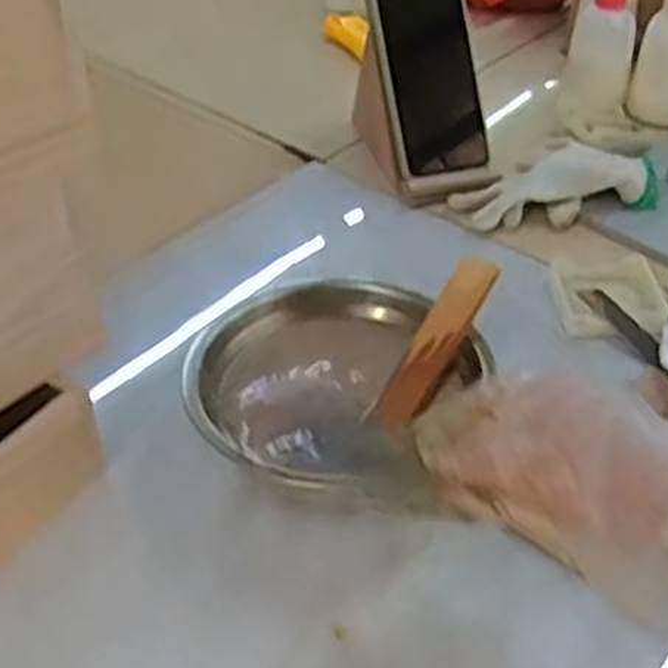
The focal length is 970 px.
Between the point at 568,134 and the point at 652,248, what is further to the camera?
the point at 568,134

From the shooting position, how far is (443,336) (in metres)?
0.584

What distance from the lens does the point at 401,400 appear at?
55.5 cm

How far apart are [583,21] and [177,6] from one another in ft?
1.740

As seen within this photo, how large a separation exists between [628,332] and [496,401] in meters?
0.299

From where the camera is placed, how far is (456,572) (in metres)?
0.518

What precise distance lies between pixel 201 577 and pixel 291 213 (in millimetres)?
345

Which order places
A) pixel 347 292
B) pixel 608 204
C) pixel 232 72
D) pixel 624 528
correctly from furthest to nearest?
pixel 232 72 → pixel 608 204 → pixel 347 292 → pixel 624 528

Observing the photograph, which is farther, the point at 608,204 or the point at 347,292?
the point at 608,204

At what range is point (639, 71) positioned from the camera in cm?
93.5

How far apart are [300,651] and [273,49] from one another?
2.588ft

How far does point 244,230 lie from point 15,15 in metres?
0.401

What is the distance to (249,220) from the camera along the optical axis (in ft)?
2.524

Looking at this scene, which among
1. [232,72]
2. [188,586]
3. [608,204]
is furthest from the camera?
[232,72]

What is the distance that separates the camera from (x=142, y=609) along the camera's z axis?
0.509m

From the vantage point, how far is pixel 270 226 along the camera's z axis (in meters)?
0.772

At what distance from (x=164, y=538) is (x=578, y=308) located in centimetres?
33.6

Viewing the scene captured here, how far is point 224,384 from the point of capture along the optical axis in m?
0.564

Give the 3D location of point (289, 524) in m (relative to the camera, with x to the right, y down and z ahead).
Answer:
(-0.024, 0.108, 0.548)

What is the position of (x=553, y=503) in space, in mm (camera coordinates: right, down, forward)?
(89, 68, 380)

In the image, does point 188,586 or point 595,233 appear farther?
point 595,233

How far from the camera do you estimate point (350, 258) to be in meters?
0.760

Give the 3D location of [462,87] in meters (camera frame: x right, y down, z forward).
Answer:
(0.110, -0.209, 0.827)
